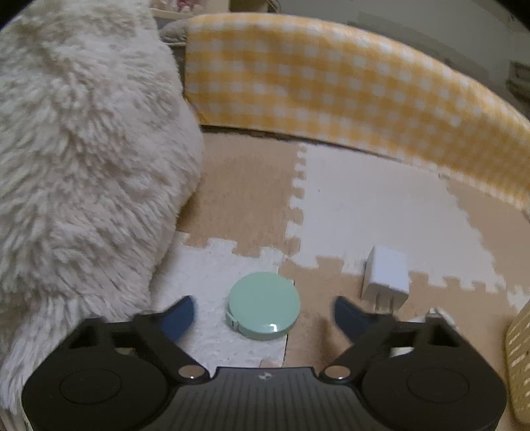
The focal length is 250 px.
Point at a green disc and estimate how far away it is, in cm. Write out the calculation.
Location: (263, 306)
Edges: (229, 291), (296, 320)
Span in the image = √((296 - 229)² + (320 - 291)²) = 73 px
Real span ≈ 4.9 cm
Depth = focal length · real span / span in the image = 250 · 4.9 / 73 = 16.8 cm
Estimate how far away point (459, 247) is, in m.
0.242
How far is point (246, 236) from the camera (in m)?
0.230
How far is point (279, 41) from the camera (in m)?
0.297
